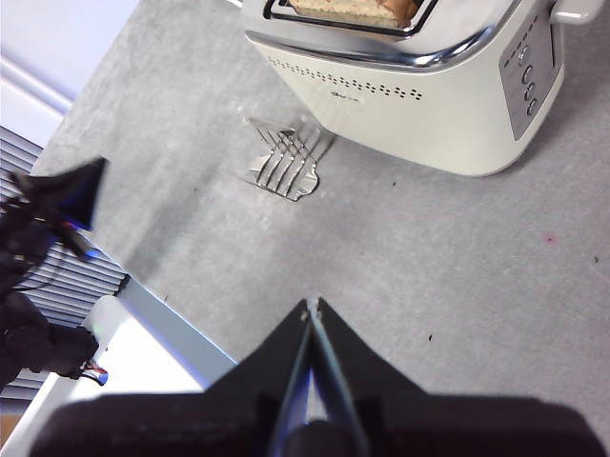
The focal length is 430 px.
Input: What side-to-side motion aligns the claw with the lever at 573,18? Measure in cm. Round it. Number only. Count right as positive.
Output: +17
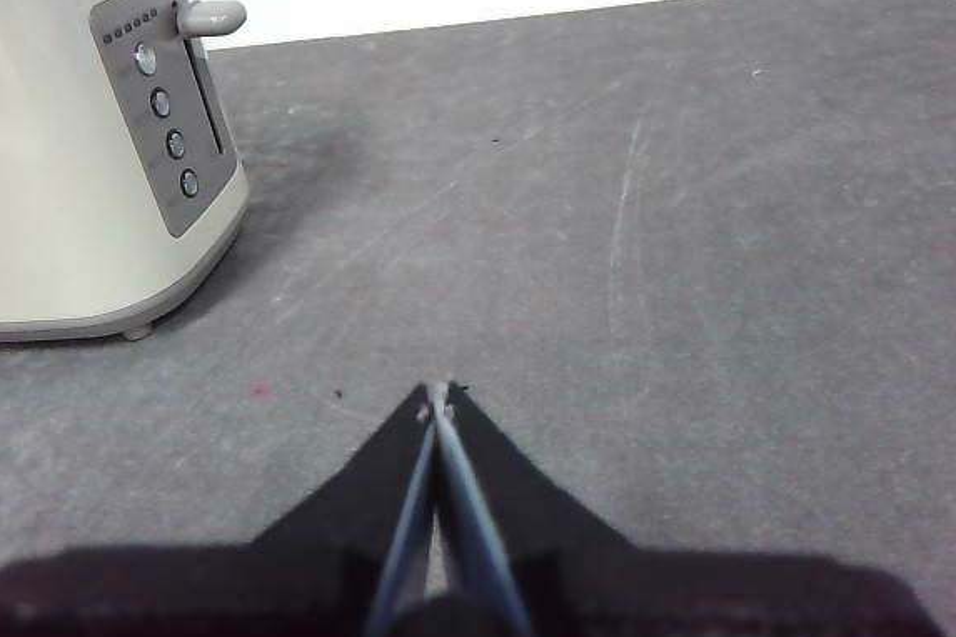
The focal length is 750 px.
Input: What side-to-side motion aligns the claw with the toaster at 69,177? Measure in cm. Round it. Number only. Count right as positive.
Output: -15
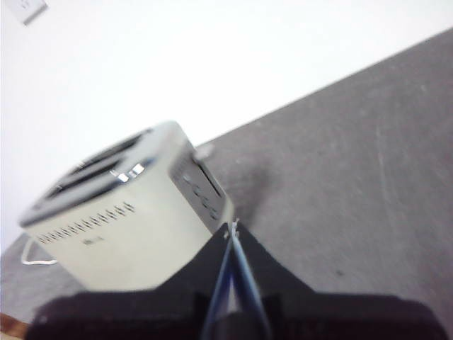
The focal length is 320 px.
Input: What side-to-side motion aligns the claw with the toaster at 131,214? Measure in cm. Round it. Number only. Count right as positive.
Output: -12
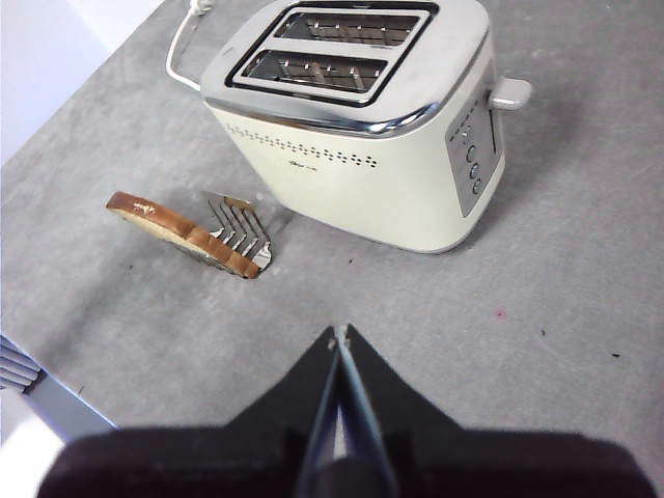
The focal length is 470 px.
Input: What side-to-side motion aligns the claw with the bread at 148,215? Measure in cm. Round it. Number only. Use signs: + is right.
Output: -17
